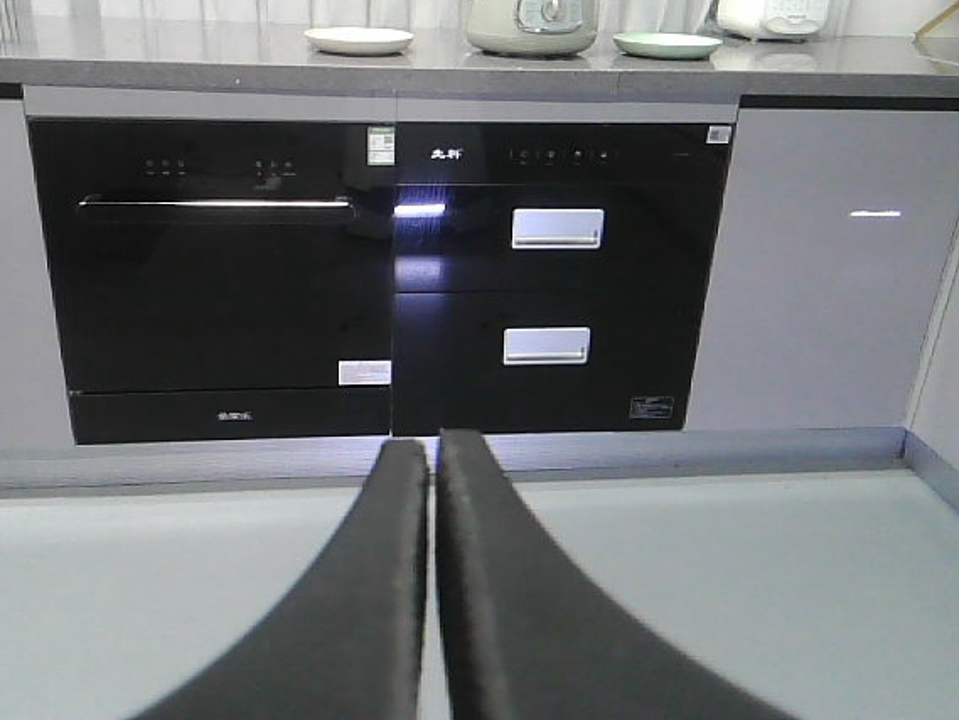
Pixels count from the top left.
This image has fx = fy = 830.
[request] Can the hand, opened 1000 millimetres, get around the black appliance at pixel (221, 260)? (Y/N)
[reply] Y
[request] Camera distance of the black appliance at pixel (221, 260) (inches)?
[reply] around 57.4 inches
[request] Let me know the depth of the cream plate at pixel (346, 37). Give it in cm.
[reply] around 153.5 centimetres
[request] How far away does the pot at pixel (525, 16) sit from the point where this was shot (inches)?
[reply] around 56.6 inches
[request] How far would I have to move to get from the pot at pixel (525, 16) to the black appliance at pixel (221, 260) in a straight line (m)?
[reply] around 0.673 metres
